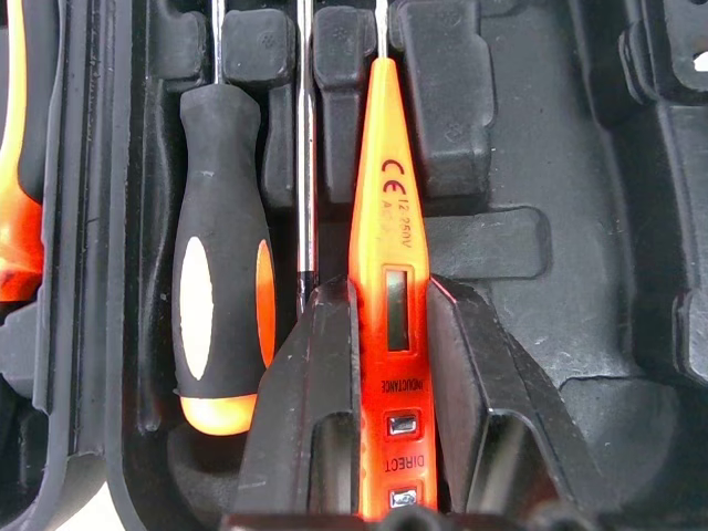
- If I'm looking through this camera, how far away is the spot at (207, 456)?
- Looks like 0.104 metres.
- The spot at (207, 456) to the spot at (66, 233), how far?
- About 0.062 metres.
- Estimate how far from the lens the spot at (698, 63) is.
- That's 0.092 metres.
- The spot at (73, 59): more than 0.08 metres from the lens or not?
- Yes
